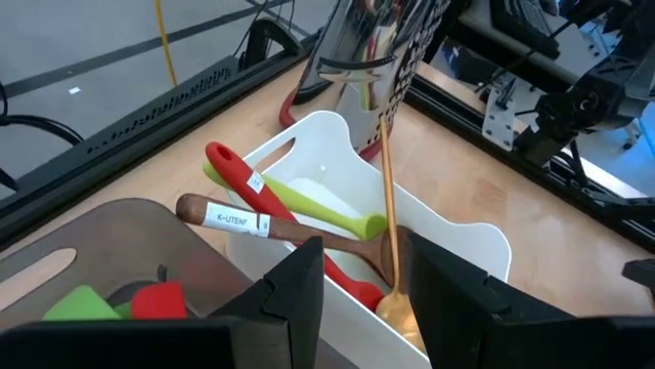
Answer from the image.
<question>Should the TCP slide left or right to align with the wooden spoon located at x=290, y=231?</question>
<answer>Left</answer>
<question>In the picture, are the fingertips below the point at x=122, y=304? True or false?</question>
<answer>False</answer>
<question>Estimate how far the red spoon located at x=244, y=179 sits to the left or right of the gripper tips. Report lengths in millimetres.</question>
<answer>Left: 58 mm</answer>
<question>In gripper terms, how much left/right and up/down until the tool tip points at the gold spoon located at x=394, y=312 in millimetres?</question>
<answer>Right: 38 mm; down: 117 mm</answer>
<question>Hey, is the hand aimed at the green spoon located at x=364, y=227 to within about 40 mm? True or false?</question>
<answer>False</answer>
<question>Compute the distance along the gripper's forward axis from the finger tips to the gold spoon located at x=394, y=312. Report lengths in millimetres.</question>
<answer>105 mm</answer>
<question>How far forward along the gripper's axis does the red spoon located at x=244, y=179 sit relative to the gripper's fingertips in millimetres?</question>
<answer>76 mm</answer>
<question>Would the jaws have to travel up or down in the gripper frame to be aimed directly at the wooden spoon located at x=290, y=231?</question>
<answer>Down</answer>
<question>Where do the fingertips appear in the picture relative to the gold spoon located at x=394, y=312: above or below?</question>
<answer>Above</answer>
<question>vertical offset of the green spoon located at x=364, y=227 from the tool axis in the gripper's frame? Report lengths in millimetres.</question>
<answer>Down: 68 mm</answer>
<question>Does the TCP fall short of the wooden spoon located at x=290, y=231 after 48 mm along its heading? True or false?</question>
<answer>True</answer>
